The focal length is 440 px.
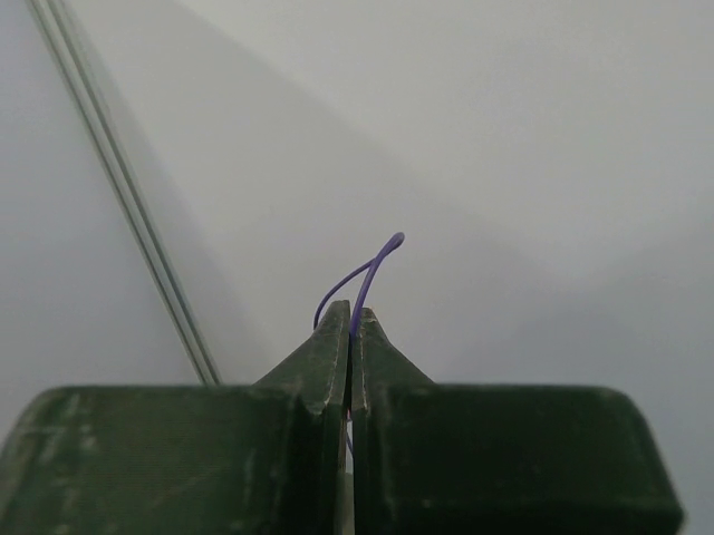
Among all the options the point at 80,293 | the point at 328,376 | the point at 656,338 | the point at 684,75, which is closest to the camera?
the point at 328,376

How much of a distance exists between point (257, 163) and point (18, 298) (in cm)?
36.6

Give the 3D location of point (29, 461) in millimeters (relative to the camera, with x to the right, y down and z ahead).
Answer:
(-24, 14, 31)

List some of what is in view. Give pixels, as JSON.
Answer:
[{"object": "single purple cable", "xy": [391, 244]}]

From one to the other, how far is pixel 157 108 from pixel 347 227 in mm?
309

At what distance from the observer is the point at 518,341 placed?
50.5cm

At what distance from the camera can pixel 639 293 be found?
16.40 inches

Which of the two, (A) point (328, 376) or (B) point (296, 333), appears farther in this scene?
(B) point (296, 333)

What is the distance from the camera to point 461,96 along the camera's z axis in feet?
1.35

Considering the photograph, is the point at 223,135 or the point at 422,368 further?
the point at 422,368

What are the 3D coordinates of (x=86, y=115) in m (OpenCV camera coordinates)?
(-0.389, -0.217, 0.617)

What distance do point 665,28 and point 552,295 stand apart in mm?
250

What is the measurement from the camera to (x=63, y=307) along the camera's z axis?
620 mm

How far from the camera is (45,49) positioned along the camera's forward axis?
0.58 m

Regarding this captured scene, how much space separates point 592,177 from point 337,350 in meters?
0.38

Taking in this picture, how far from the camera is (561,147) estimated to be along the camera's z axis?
15.42 inches

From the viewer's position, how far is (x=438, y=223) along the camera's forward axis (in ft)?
1.58

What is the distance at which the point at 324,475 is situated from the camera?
0.06 metres
